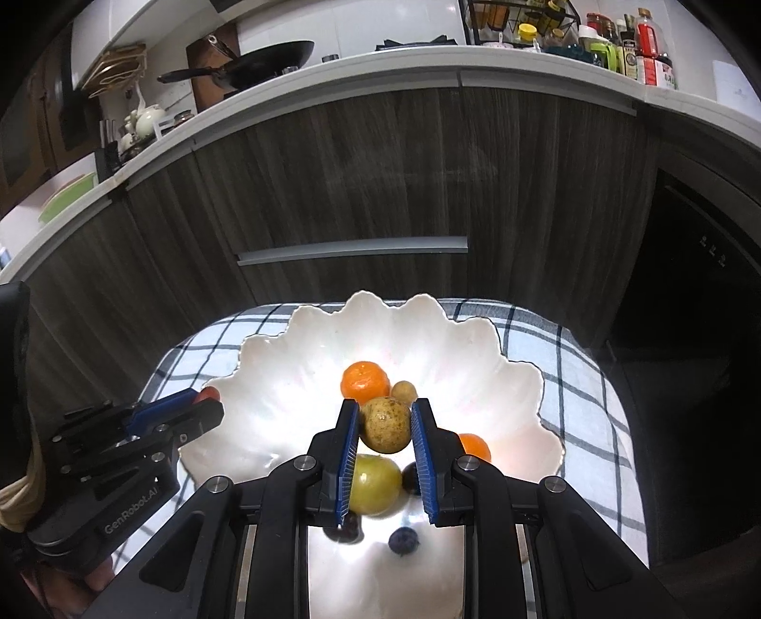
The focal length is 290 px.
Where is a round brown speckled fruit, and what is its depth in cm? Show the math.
Location: (384, 424)
Edge pixels: (385, 396), (385, 454)
Size in the image = 454 - 396 = 58 px
Physical size ≈ 2.5 cm
Distance from the camera = focal length · physical size / size in the image = 290 · 2.5 / 58 = 12.5 cm
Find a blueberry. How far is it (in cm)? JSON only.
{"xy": [404, 540], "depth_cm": 16.4}
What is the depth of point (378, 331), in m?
0.287
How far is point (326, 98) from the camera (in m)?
0.402
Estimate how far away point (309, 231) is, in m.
0.620
